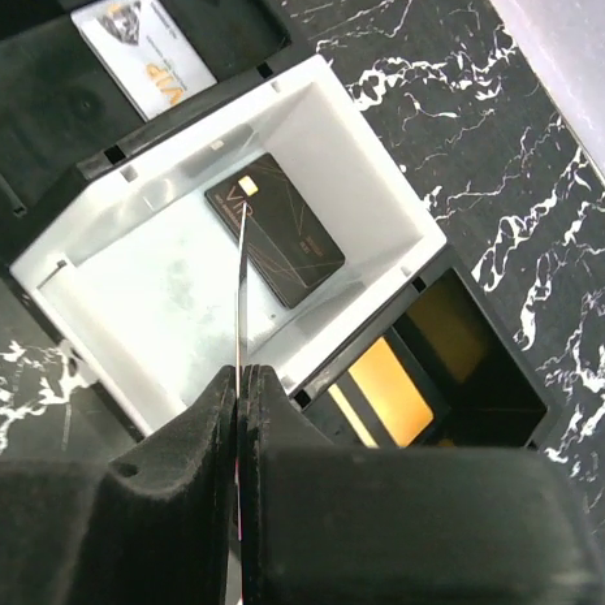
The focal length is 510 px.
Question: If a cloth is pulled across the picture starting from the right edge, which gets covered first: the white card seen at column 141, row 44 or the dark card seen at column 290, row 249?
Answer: the dark card

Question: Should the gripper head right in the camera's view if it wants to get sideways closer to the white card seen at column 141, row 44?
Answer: no

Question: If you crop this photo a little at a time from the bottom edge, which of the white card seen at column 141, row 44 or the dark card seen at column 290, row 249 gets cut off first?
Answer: the dark card

